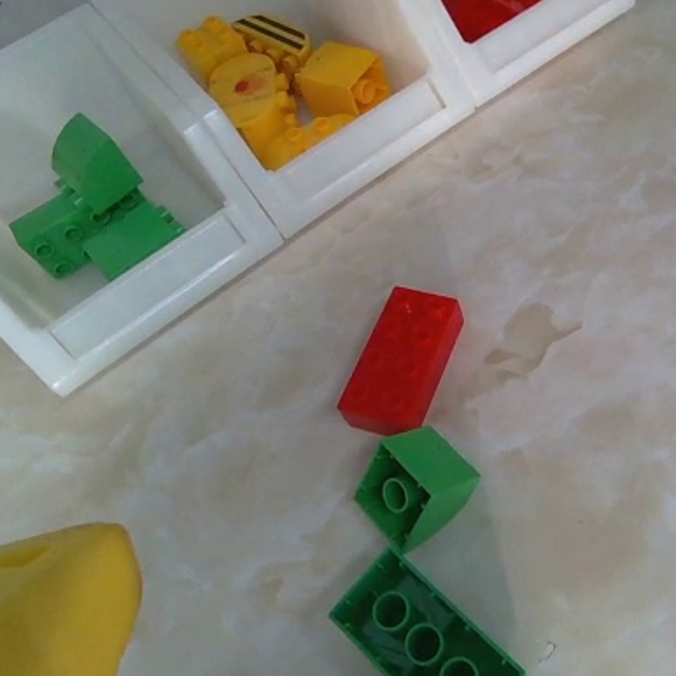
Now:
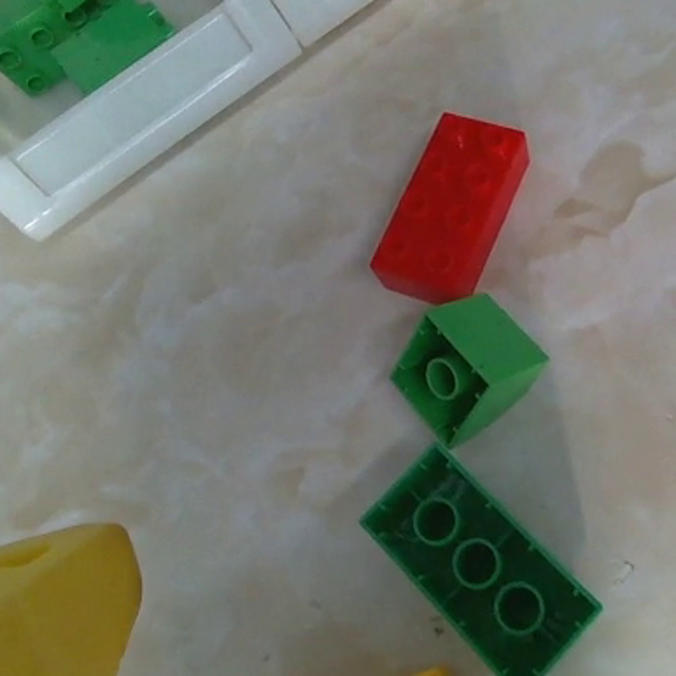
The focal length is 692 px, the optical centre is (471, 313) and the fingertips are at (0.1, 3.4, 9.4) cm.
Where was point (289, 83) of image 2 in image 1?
[272, 264]
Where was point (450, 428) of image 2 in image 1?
[403, 535]
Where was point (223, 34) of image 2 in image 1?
[223, 231]
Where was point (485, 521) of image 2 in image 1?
[431, 608]
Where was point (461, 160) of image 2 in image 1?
[408, 322]
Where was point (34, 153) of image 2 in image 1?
[67, 326]
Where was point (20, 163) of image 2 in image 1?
[55, 334]
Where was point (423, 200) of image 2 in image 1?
[379, 354]
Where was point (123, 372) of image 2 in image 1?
[127, 505]
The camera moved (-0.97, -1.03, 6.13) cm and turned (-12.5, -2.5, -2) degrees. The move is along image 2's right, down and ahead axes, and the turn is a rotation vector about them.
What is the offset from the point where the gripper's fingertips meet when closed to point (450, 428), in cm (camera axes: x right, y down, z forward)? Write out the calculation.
Same point in image 1: (403, 535)
Lens distortion: small
Corrected for the turn = (403, 535) rotated by (12.5, 2.5, 2) degrees = (431, 375)
Shift in y = 375 - 428 = -53 px
Pixels from centre = 375 - 313 = 62 px
Depth = (focal length * move down - pixels from centre * move ahead) / shift = (692 * (-1.03) - 62 * 6.13) / (-53) = (-712.76 - 380.06) / (-53) = -1092.82 / (-53) = 20.6 cm
Right of the camera = (x - centre x) * depth / focal length = (450 - 471) * 20.6 / 692 = -0.6 cm
Down from the camera = (y - centre y) * depth / focal length = (428 - 313) * 20.6 / 692 = 3.4 cm
From the fingertips = (right, down, depth) - fingertips = (-0.6, 3.4, 20.6) - (0.1, 3.4, 9.4) = (-0.7, 0.0, 11.2) cm
Would the fingertips close on that exact spot? no
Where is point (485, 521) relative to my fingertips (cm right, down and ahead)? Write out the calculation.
Same point in image 1: (431, 608)
Lens distortion: small
Corrected for the turn = (431, 608) rotated by (12.5, 2.5, 2) degrees = (456, 441)
Shift in y = 441 - 521 = -80 px
Pixels from centre = 441 - 313 = 128 px
Depth = (focal length * move down - pixels from centre * move ahead) / shift = (692 * (-1.03) - 128 * 6.13) / (-80) = (-712.76 - 784.64) / (-80) = -1497.4 / (-80) = 18.7 cm
Right of the camera = (x - centre x) * depth / focal length = (485 - 471) * 18.7 / 692 = 0.4 cm
Down from the camera = (y - centre y) * depth / focal length = (521 - 313) * 18.7 / 692 = 5.6 cm
From the fingertips = (right, down, depth) - fingertips = (0.4, 5.6, 18.7) - (0.1, 3.4, 9.4) = (0.3, 2.2, 9.3) cm
Would the fingertips close on that exact spot? no
